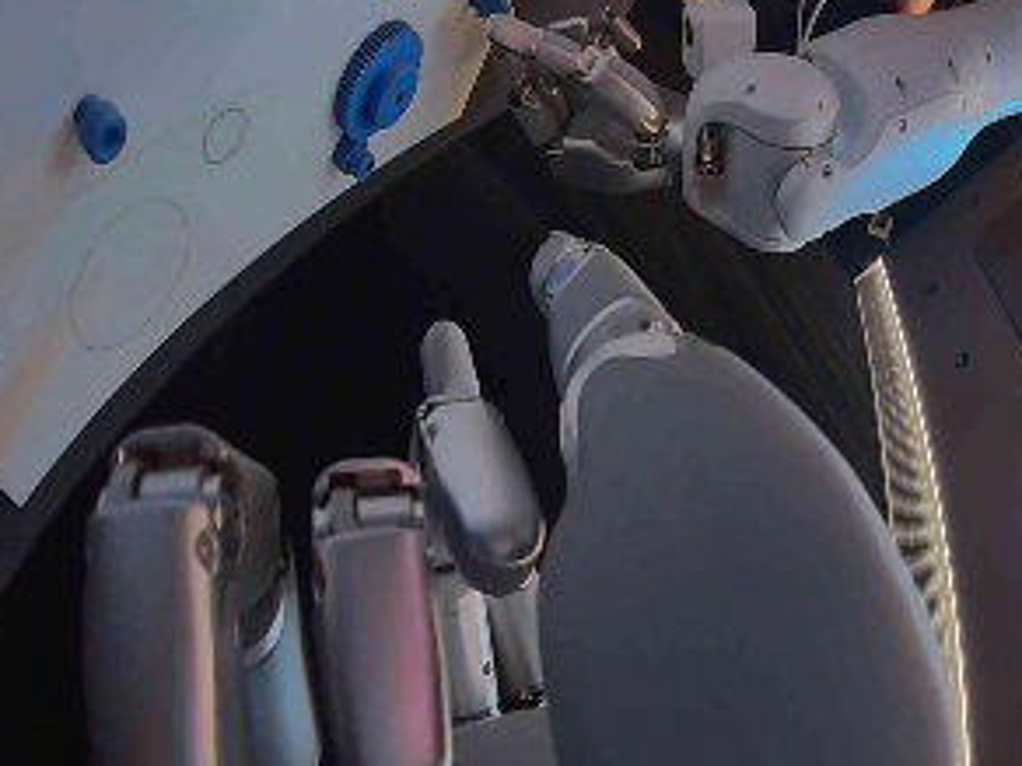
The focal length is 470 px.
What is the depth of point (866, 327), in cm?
215.0
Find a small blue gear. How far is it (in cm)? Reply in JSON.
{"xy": [379, 82], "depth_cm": 21.4}
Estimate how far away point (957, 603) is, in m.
1.116
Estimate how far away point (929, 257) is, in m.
2.003
